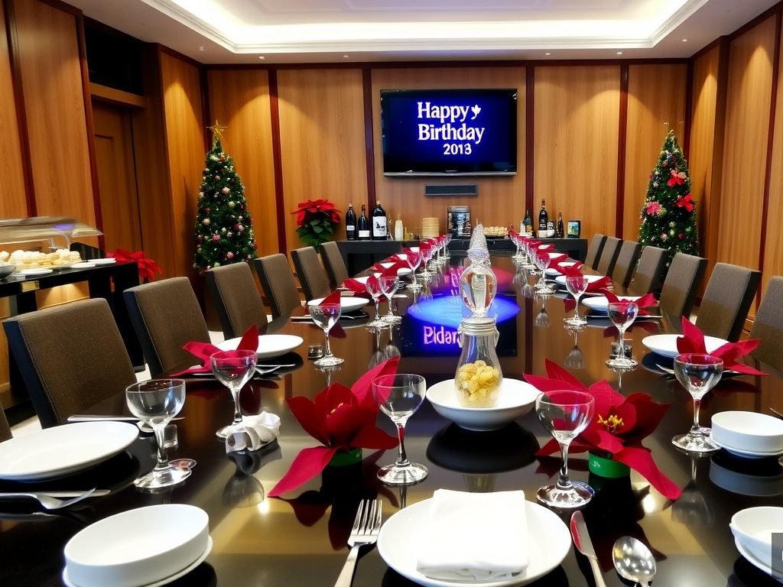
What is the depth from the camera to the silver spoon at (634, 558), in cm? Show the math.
Edge pixels: (639, 539), (639, 586)
True span across the line of sight ≈ 5.3 cm
Span in pixels = 586 - 539 = 47 px
Focal length ≈ 590 px
Distance from the camera = focal length * true span / span in pixels = 590 * 5.3 / 47 = 66.5 cm
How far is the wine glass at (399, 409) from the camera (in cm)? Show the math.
Edge pixels: (399, 374), (402, 486)
True span across the line of sight ≈ 16.7 cm
Span in pixels = sqrt((402 - 399)^2 + (486 - 374)^2) = 112 px
Distance from the camera = focal length * true span / span in pixels = 590 * 16.7 / 112 = 88.0 cm
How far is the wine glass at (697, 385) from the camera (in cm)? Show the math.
Edge pixels: (698, 353), (696, 454)
True span across the line of sight ≈ 17.1 cm
Span in pixels = sqrt((698 - 696)^2 + (454 - 353)^2) = 101 px
Distance from the camera = focal length * true span / span in pixels = 590 * 17.1 / 101 = 99.9 cm
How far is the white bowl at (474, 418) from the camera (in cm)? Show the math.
Edge pixels: (425, 394), (541, 393)
True span across the line of sight ≈ 20.2 cm
Span in pixels = sqrt((541 - 425)^2 + (394 - 393)^2) = 116 px
Distance from the camera = focal length * true span / span in pixels = 590 * 20.2 / 116 = 102.7 cm
